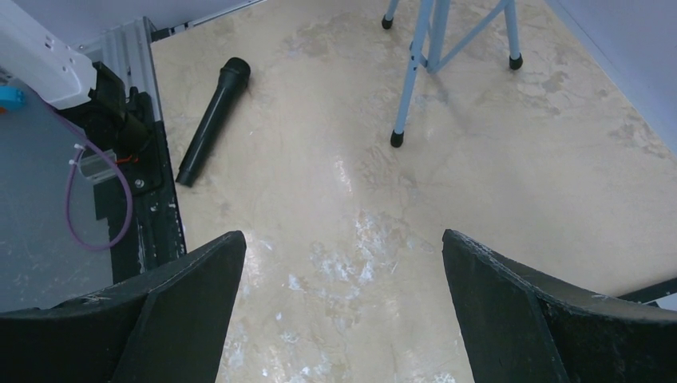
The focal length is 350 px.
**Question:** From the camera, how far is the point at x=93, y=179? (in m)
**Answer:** around 0.570 m

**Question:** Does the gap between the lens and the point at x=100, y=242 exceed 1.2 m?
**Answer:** no

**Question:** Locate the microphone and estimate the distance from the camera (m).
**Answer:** x=211, y=120, 0.557 m

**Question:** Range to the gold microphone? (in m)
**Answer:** I can't spot any gold microphone.

